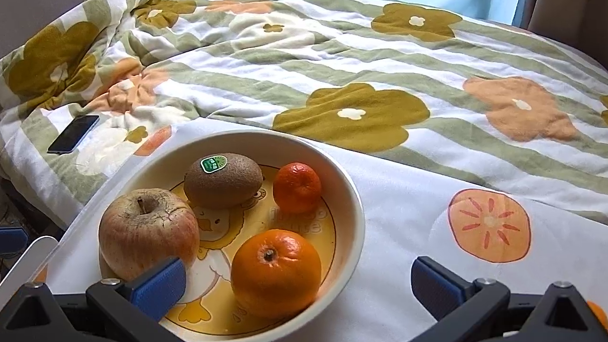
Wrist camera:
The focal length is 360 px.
If someone who confuses left with right were asked to point at the object on the left here, which would they point at, the large orange at <276, 275> or the apple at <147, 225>? Return JSON.
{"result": "the large orange"}
If the picture stays fixed, which way must the frame move to put the apple in the centre, left or right? Return JSON.
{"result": "left"}
